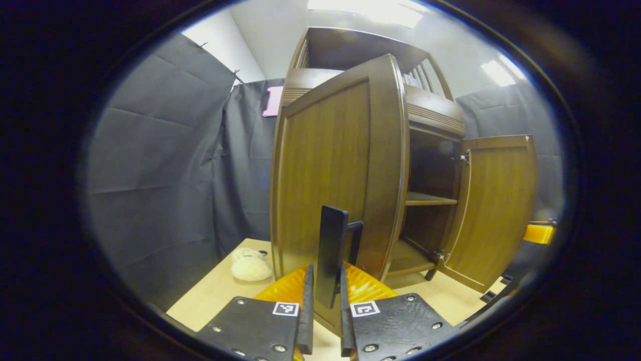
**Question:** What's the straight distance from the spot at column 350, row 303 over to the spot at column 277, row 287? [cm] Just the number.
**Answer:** 5.1

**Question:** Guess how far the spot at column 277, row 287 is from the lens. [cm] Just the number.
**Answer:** 8.6

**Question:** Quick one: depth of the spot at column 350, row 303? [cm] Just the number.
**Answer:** 6.6

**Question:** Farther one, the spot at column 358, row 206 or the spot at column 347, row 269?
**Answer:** spot at column 358, row 206

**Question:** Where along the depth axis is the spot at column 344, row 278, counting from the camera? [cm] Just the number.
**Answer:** 9.4

